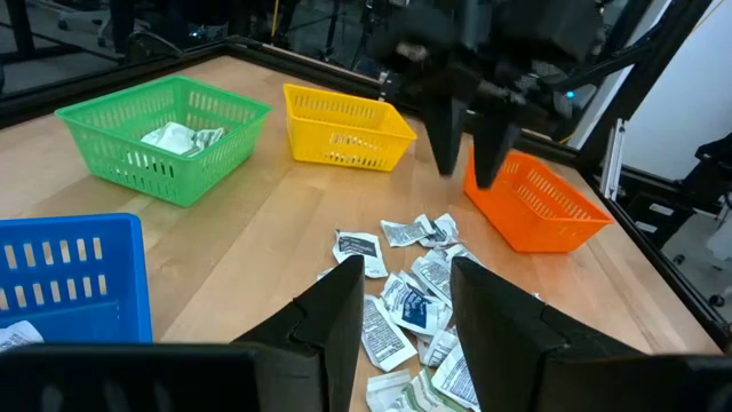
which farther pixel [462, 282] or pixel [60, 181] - pixel [60, 181]
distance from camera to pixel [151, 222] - 283 mm
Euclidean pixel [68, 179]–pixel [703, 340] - 602 mm
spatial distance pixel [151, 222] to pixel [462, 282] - 270 mm
